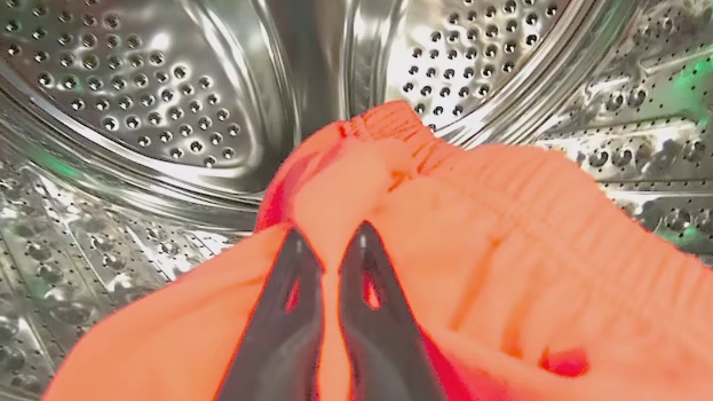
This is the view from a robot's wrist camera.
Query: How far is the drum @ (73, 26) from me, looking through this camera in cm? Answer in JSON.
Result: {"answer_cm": 38.6}
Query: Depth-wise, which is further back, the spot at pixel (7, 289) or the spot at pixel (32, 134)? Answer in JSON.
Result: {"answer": "spot at pixel (32, 134)"}
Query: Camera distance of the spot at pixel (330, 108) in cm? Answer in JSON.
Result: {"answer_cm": 42.0}
